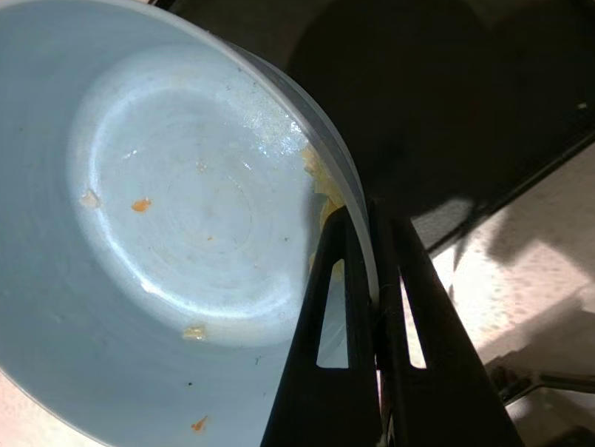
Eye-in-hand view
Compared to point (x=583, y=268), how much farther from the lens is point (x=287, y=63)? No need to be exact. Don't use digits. six centimetres
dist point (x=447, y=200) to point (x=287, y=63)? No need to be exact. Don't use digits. fourteen centimetres
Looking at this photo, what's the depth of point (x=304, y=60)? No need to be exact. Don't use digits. thirty-one centimetres
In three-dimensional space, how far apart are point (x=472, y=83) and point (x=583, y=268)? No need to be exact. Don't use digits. twelve centimetres
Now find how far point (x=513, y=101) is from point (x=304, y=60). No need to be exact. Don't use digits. thirteen centimetres
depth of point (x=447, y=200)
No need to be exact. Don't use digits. twenty-eight centimetres
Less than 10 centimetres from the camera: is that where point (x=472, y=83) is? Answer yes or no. no
